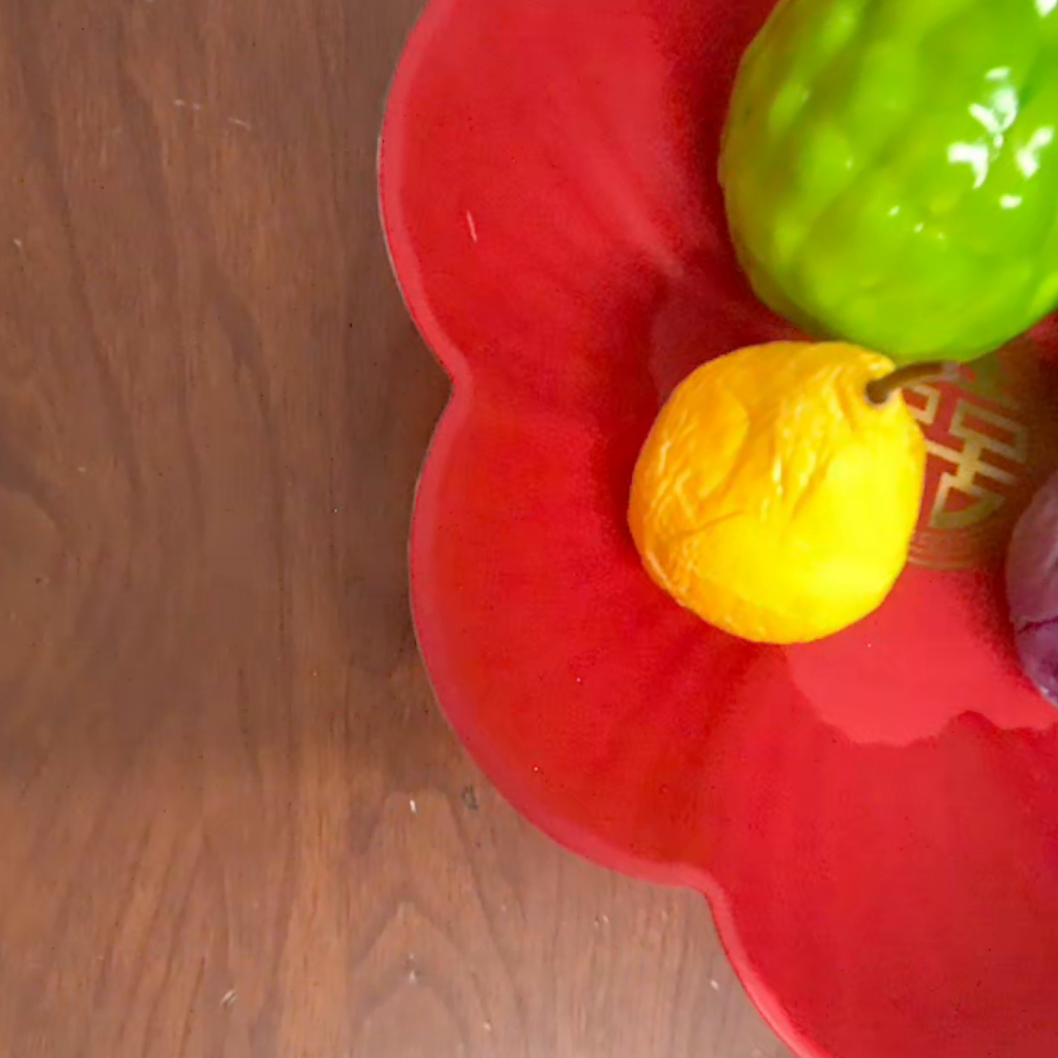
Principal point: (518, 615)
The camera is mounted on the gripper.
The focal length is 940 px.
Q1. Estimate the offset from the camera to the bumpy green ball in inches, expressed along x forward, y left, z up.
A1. (6.2, -2.9, 3.1)

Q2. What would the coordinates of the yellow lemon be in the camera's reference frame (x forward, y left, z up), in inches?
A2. (6.3, -1.8, 1.1)

